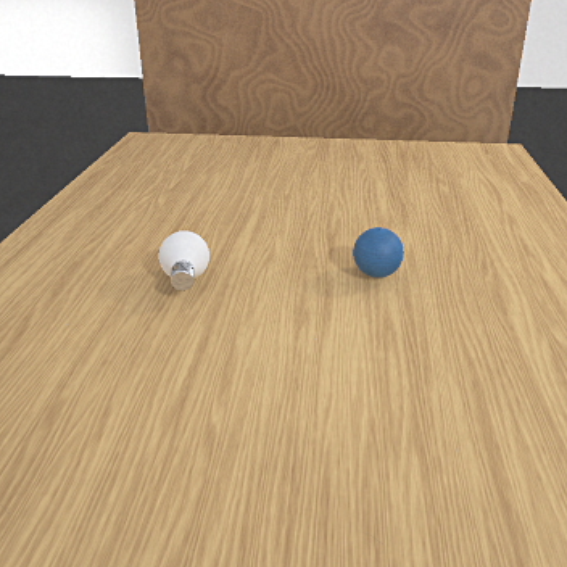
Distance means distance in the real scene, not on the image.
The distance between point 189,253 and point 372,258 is 13.8 centimeters.
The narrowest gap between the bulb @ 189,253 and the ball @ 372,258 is 11.3 centimeters.
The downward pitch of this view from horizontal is 30°.
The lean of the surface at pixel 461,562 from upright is 90°.
